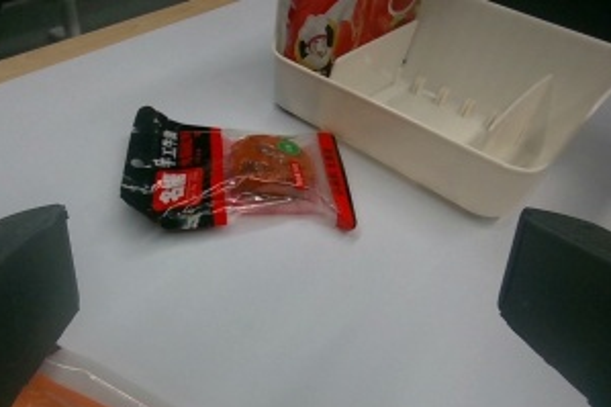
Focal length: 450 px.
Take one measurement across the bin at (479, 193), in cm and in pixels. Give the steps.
Actual span ≈ 24.1 cm
Opposite edges: (275, 35), (570, 139)
Span in the image = √((570 − 275)² + (139 − 35)²) = 313 px
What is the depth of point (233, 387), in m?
0.218
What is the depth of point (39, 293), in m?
0.072
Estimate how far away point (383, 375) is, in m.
0.229
